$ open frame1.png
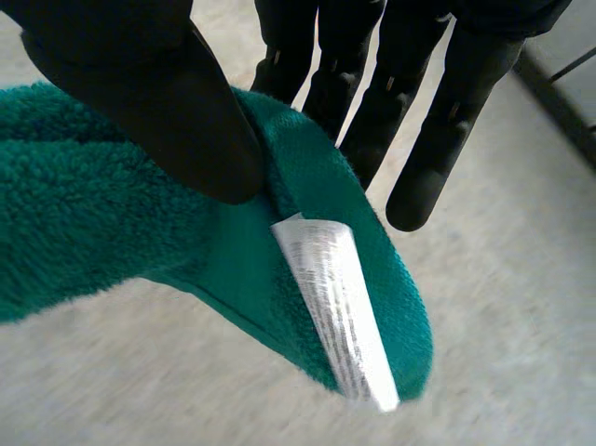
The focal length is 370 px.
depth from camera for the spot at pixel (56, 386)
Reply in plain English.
About 0.435m from the camera.
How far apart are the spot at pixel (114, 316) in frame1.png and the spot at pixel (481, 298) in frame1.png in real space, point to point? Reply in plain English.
Estimated: 0.702m.
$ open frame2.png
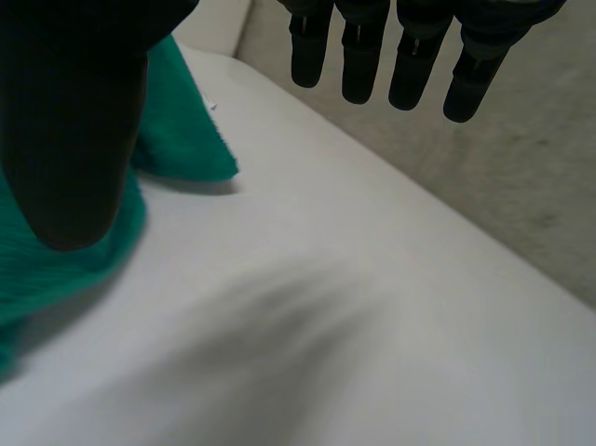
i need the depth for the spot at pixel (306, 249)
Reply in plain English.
About 0.352m.
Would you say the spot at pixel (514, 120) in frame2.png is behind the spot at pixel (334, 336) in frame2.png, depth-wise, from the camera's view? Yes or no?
yes
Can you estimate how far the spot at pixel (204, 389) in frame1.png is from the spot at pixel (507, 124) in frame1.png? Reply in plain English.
Around 1.066m.
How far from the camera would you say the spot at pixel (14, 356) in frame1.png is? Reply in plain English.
Its depth is about 0.429m.
